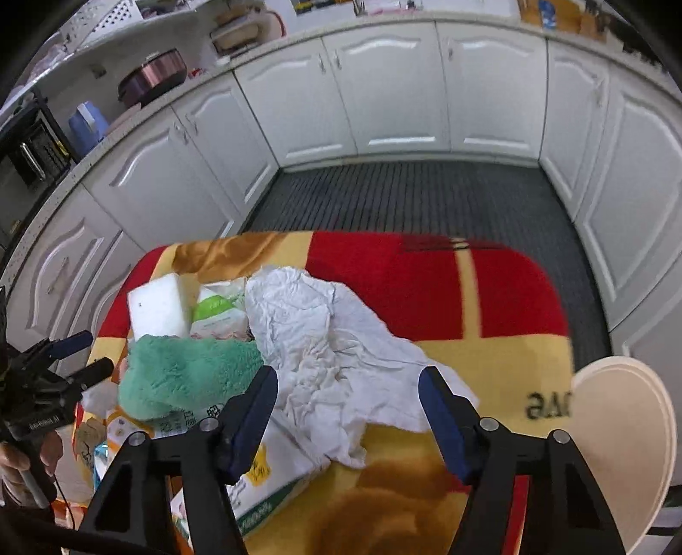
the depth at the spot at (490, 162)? 1.046 metres, roughly.
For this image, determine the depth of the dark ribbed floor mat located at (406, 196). Maybe 1.031 metres.
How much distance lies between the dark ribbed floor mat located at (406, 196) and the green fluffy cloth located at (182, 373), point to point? About 1.042 metres.
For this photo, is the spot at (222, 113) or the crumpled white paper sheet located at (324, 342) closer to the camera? The crumpled white paper sheet located at (324, 342), it seems.
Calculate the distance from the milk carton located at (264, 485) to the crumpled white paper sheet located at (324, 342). Just about 0.085 metres.
